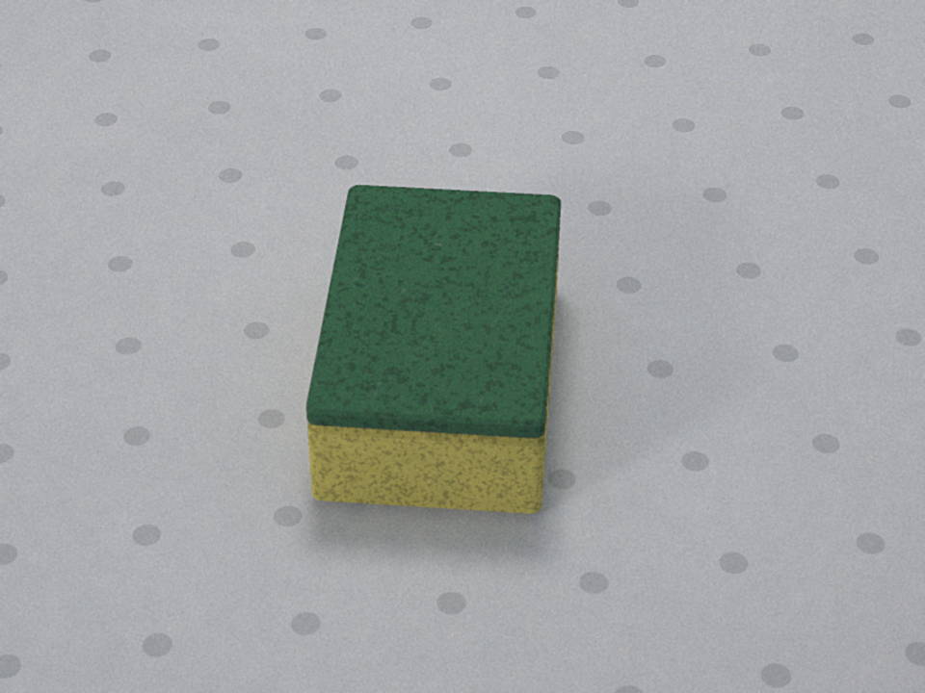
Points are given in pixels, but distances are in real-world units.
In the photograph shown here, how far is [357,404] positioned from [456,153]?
0.15m

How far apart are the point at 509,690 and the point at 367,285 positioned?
0.388 ft

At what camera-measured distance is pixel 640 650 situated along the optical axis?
1.608ft

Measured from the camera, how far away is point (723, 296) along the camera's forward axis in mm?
586

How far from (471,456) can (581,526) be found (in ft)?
0.12

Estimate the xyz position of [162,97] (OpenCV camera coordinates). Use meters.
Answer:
(-0.097, -0.081, 0.657)

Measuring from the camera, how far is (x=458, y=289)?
0.54 metres

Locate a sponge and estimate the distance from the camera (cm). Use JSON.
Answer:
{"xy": [436, 350], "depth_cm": 51.7}

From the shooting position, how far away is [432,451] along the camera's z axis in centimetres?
50.7

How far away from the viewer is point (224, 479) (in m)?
0.53

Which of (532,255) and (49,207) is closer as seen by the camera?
(532,255)

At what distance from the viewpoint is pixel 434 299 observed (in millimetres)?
532

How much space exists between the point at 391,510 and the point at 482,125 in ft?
0.55

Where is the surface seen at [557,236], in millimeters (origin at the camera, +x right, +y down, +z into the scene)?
(26, -30, 552)

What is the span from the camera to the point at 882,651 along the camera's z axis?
49.0 cm

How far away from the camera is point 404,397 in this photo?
505 mm

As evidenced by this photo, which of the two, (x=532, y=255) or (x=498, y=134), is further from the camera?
(x=498, y=134)

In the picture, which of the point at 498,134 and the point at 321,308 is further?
the point at 498,134
